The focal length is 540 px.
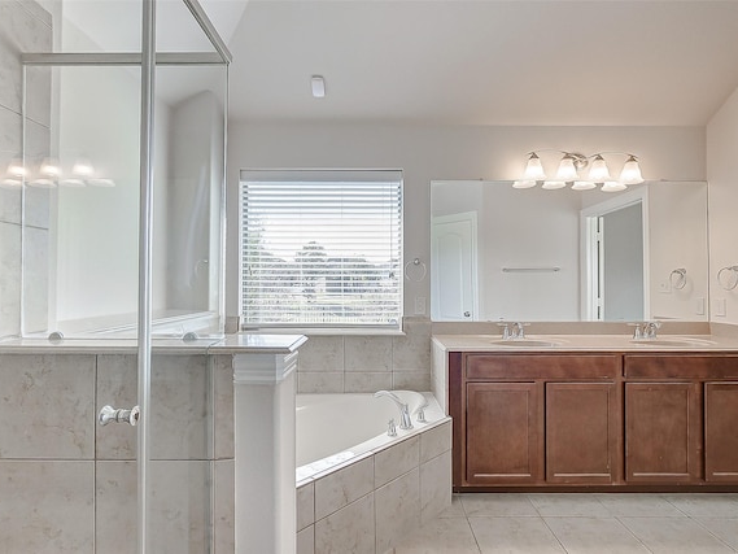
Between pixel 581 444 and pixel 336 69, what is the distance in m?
2.54

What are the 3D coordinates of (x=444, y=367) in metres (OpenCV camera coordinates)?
(0.42, 0.51, 3.05)

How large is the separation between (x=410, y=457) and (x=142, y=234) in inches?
65.2

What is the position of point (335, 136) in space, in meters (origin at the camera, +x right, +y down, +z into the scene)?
(-0.22, -0.92, 3.57)

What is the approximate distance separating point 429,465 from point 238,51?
2.49 meters

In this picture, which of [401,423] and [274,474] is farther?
[401,423]

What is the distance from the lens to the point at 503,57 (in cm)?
312

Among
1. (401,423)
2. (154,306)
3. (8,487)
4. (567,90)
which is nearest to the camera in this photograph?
(8,487)

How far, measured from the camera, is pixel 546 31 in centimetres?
297

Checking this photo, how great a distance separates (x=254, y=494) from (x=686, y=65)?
10.8 ft

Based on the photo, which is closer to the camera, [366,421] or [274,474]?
[274,474]

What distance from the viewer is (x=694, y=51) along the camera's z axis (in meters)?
3.07

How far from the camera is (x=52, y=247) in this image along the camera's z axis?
4.87ft

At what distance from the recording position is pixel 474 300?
3.60 m

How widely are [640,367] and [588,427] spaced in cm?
44

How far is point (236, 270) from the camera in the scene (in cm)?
361

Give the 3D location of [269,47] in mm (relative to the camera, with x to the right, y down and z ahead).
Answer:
(-561, -1290, 3067)

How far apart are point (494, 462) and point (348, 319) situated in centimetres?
129

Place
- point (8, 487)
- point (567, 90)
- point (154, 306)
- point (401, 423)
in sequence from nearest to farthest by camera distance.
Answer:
point (8, 487) → point (154, 306) → point (401, 423) → point (567, 90)

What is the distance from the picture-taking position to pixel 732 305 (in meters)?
3.36

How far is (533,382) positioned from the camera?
3004 mm

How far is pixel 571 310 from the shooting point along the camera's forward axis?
11.7 feet
